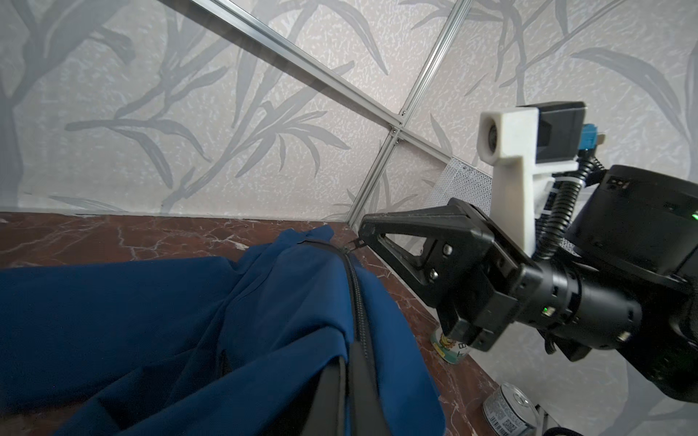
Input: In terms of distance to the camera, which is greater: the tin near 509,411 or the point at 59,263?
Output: The tin near 509,411.
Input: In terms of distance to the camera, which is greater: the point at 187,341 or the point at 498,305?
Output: The point at 187,341.
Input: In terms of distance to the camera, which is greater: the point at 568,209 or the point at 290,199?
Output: The point at 290,199.
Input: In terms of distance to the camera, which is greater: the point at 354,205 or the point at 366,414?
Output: The point at 354,205.
